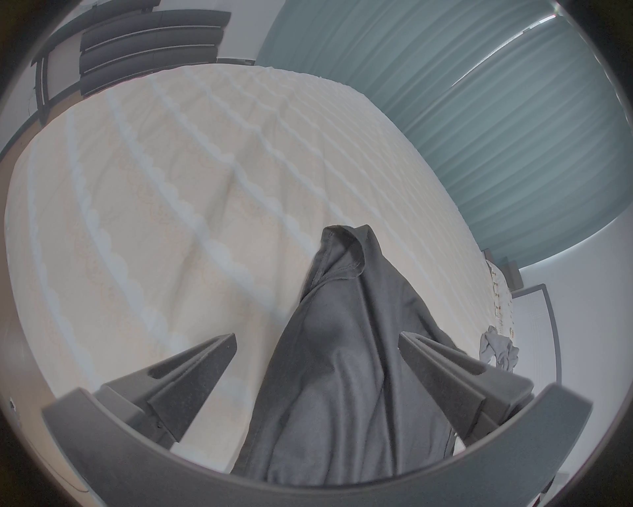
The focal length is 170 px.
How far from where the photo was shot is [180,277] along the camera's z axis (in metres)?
0.112

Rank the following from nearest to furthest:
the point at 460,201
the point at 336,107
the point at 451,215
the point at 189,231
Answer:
the point at 189,231
the point at 336,107
the point at 451,215
the point at 460,201

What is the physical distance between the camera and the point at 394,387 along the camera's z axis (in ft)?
0.523

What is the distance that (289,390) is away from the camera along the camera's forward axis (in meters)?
0.117

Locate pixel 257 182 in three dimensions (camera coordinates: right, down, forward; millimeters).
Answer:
(-66, -80, 181)

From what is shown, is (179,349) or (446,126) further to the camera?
(446,126)

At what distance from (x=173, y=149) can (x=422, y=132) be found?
1492 mm

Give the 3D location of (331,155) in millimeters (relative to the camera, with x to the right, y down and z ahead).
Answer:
(28, -177, 284)

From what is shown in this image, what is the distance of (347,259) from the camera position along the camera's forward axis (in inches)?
7.58

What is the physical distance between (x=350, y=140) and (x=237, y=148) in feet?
0.920

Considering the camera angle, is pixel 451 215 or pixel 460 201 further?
pixel 460 201

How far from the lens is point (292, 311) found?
0.152m

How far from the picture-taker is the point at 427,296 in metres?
0.284

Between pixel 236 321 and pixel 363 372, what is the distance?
13.5 cm

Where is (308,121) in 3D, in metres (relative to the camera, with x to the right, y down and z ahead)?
(-0.014, -0.265, 0.295)

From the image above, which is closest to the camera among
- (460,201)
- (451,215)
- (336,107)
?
(336,107)

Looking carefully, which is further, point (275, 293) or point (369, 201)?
point (369, 201)

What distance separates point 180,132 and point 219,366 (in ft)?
0.813

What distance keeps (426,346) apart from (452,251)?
58.1cm

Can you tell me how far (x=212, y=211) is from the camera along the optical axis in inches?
5.63

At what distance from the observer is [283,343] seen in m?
0.132

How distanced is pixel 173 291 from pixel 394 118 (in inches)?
61.79

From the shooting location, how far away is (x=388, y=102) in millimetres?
965
